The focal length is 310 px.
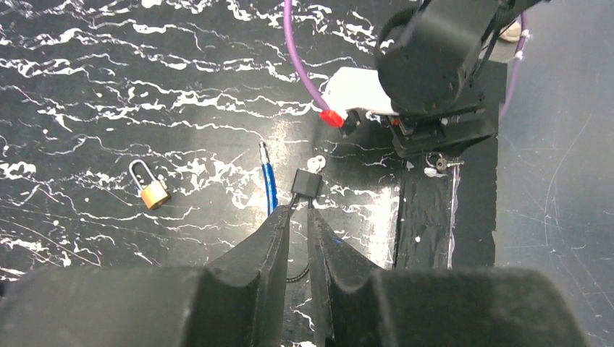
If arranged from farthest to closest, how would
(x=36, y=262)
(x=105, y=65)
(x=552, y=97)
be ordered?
(x=105, y=65)
(x=552, y=97)
(x=36, y=262)

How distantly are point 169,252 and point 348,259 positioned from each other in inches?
14.66

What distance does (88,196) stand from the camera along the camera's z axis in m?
0.42

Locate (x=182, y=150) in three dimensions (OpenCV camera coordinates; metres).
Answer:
(-0.164, -0.036, 0.432)

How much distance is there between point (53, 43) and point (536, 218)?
736 millimetres

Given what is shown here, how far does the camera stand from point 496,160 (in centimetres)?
41.5

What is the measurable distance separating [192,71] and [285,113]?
0.15 metres

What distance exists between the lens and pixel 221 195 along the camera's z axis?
41.6 centimetres

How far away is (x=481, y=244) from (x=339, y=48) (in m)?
0.33

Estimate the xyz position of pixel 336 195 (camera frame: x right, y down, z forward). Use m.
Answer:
(0.046, 0.025, 0.411)

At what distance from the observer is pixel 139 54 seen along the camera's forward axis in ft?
1.54

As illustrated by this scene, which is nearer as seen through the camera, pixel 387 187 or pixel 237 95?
pixel 387 187

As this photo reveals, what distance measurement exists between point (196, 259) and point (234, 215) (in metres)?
0.07

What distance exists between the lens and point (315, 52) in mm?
461

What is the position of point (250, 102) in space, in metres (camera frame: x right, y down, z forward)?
(-0.073, -0.105, 0.445)

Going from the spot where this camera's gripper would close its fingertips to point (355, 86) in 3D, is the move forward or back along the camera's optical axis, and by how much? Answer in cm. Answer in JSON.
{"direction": "forward", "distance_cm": 14.3}

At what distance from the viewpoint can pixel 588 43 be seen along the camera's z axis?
0.45 meters

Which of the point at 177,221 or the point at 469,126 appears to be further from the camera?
the point at 177,221

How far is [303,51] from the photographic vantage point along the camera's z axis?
0.46 metres

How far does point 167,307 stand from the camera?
3.1 cm

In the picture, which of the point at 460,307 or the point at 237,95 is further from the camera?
the point at 237,95

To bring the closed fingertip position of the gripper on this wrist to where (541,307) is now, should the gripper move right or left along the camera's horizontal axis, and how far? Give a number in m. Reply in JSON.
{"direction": "right", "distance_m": 0.027}

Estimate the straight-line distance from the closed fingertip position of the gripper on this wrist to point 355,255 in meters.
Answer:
0.06

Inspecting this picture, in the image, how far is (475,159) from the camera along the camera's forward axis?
41.6cm

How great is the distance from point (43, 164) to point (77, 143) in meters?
0.05

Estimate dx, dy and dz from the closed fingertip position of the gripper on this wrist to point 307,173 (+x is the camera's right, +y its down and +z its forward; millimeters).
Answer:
(10, -22, 247)

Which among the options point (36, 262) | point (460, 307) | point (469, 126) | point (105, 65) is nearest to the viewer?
point (460, 307)
